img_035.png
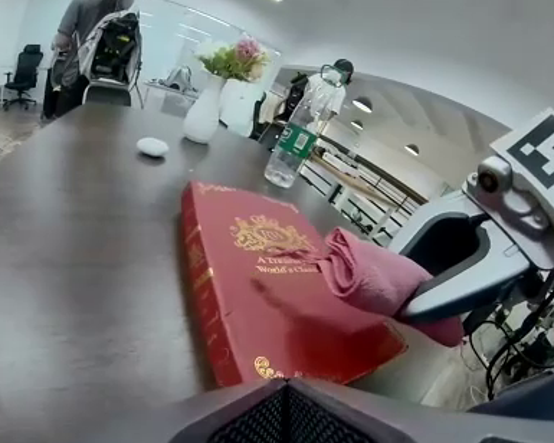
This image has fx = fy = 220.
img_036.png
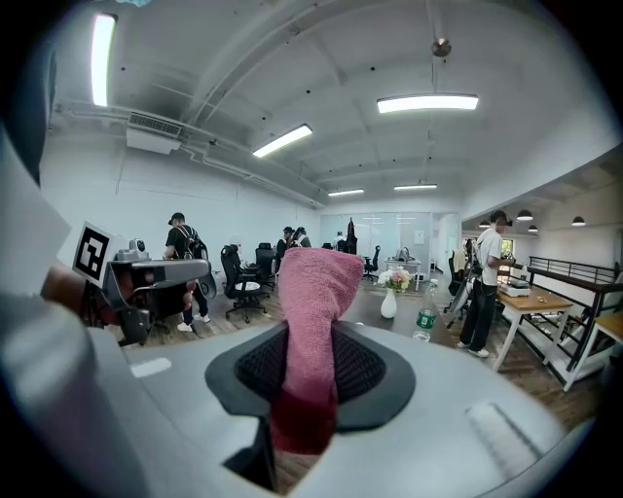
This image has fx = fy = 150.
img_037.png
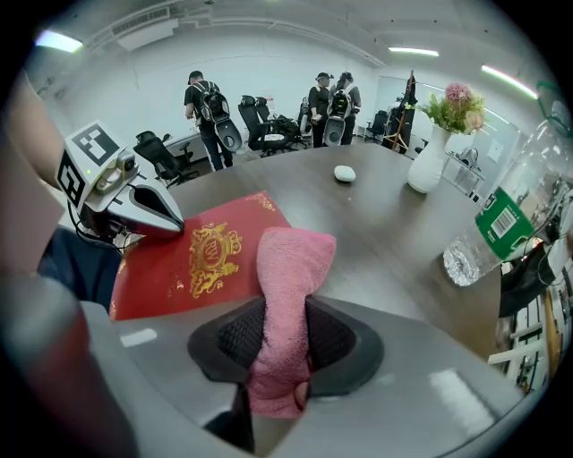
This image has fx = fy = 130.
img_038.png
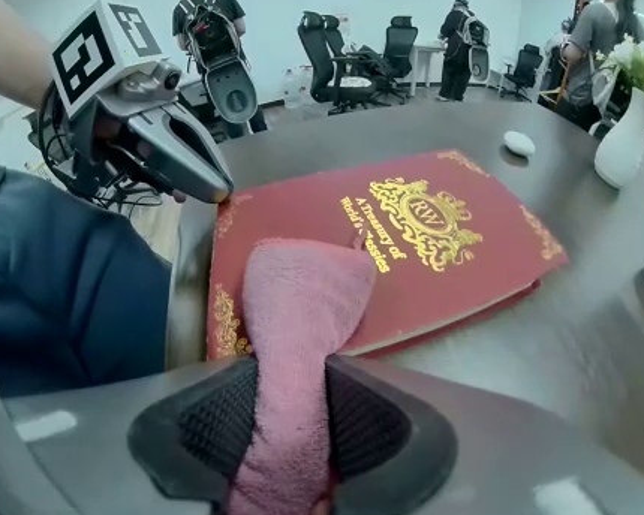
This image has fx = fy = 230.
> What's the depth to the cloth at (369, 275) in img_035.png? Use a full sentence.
The distance between the lens and the cloth at (369, 275) in img_035.png is 10.7 cm.
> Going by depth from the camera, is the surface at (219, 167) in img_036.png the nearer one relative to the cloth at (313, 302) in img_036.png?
no
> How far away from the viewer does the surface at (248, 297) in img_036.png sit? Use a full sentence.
Relative to the camera, the surface at (248, 297) in img_036.png sits at a depth of 207.2 cm.
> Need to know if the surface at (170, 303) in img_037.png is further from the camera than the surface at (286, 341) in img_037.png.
yes
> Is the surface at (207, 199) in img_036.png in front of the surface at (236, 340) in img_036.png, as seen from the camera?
no
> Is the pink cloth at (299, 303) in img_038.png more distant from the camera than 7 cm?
yes
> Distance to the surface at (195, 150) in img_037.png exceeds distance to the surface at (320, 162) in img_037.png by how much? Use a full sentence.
Depth-wise, the surface at (195, 150) in img_037.png exceeds the surface at (320, 162) in img_037.png by 172.5 cm.
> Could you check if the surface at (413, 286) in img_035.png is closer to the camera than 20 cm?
yes
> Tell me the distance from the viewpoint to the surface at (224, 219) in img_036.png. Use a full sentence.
Measured from the camera, the surface at (224, 219) in img_036.png is 305.0 cm away.
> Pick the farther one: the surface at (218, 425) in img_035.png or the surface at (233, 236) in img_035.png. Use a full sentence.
Comparing the surface at (233, 236) in img_035.png and the surface at (218, 425) in img_035.png, the more distant object is the surface at (233, 236) in img_035.png.
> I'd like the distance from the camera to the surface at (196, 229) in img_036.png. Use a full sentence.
From the lens, the surface at (196, 229) in img_036.png is about 252.9 cm away.
